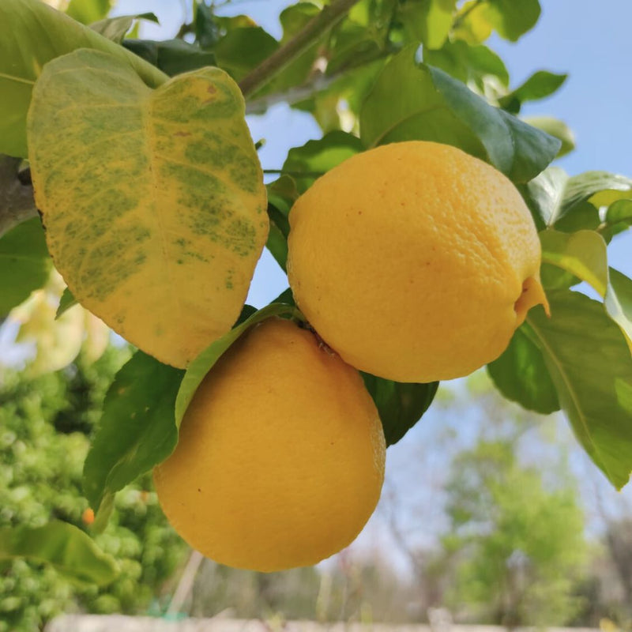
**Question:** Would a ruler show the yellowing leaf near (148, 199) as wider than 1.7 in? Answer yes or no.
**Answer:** yes

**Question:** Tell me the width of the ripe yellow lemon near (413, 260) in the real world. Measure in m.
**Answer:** 0.074

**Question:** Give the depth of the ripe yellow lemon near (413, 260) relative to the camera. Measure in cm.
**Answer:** 30.8

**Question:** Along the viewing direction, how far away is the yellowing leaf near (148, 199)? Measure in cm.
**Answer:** 30.1

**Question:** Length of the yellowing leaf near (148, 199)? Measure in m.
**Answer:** 0.094

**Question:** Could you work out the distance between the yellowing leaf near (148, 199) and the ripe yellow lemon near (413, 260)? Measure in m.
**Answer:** 0.081

